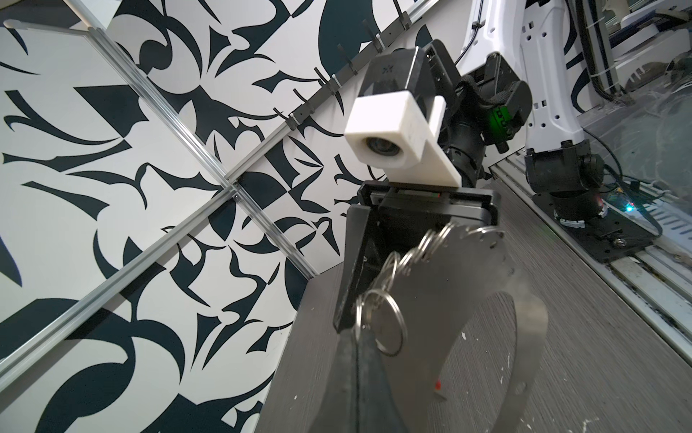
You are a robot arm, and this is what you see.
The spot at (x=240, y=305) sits 68.7 centimetres from the camera.
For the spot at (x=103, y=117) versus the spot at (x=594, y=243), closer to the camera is the spot at (x=594, y=243).
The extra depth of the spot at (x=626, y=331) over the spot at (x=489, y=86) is 4.3 centimetres.
